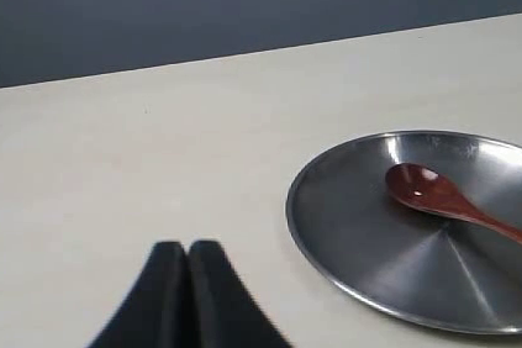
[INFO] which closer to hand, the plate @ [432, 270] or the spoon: The plate
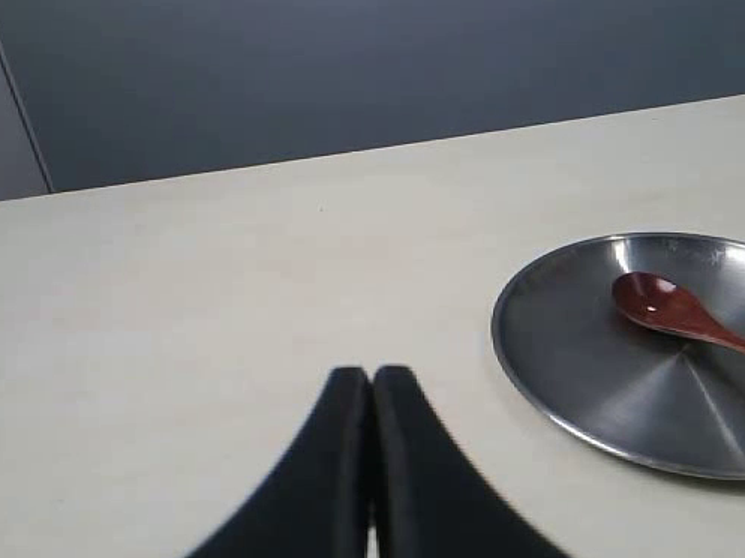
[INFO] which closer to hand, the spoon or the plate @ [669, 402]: The plate
